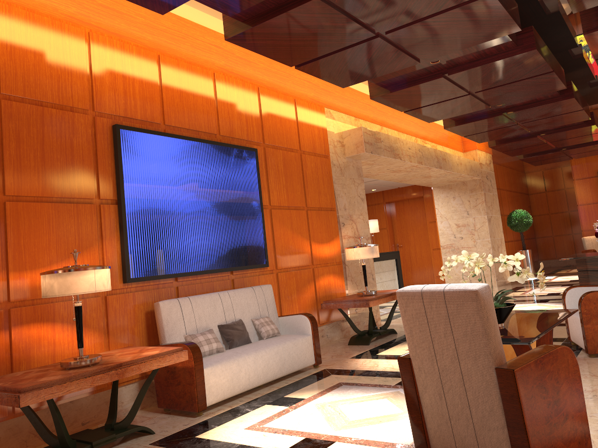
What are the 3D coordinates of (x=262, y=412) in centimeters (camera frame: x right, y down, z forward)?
(-29, 167, 411)

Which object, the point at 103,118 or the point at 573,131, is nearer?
the point at 103,118

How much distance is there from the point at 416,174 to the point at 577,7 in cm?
623

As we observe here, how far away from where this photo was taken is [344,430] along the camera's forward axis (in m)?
3.49

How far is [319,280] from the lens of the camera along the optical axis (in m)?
7.11

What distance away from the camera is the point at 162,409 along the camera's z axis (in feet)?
14.9

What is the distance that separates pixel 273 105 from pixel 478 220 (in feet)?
26.7

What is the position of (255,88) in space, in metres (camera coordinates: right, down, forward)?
(-0.56, -1.47, 6.60)

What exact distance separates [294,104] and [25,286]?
4.44 meters

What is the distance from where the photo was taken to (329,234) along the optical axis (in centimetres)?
749

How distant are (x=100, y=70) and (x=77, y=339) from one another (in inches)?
97.7

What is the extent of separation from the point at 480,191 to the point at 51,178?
437 inches

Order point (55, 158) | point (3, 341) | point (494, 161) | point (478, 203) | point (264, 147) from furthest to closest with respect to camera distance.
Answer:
1. point (494, 161)
2. point (478, 203)
3. point (264, 147)
4. point (55, 158)
5. point (3, 341)

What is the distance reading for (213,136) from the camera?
5.87m

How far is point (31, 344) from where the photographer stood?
390 centimetres

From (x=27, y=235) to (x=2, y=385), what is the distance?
49.0 inches

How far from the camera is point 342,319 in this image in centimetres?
752

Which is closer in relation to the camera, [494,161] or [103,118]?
[103,118]

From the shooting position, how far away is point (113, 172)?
470cm

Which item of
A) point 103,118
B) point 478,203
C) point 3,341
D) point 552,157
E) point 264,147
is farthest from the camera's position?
point 552,157

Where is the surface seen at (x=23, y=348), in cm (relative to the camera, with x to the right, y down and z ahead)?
(-204, 108, 384)

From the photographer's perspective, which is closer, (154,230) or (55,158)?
(55,158)

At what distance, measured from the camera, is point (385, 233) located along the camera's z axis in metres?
16.1
